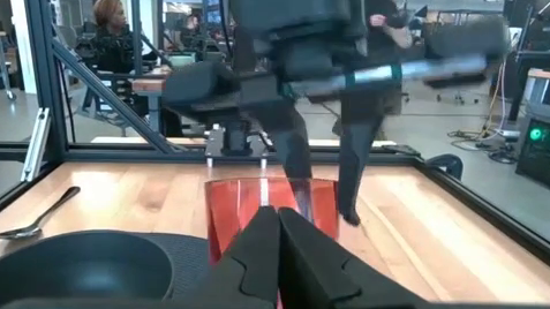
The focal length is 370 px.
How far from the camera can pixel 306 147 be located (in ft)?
0.734

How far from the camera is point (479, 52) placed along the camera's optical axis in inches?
7.65

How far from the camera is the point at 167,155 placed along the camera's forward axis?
0.737 m

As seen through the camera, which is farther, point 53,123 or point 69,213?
point 53,123

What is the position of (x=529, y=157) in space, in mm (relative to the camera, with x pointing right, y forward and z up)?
(1835, 2903, -24)

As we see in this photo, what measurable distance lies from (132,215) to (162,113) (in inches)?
50.21

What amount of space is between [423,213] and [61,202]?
54.6 centimetres

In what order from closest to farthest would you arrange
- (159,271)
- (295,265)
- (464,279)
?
(295,265), (159,271), (464,279)

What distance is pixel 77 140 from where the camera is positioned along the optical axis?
0.737 m

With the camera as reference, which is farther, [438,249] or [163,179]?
[163,179]

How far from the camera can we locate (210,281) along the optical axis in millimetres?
62

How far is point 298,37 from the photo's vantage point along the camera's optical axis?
0.643 ft

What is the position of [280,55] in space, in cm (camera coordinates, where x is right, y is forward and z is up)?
(0.2, 20.7, 5.3)

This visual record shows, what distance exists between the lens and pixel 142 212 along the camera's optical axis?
526 mm

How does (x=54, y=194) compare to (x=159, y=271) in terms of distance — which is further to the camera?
(x=54, y=194)

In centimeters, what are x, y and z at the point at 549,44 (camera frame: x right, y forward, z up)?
(197.2, 293.2, 79.3)

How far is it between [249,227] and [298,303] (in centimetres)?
2.0

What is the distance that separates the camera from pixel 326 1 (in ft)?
0.559

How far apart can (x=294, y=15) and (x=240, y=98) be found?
0.067 meters

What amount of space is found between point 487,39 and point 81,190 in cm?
57.8

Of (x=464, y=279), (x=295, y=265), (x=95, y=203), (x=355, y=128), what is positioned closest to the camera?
(x=295, y=265)

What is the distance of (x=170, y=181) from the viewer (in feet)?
2.083

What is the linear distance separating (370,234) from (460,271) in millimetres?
111
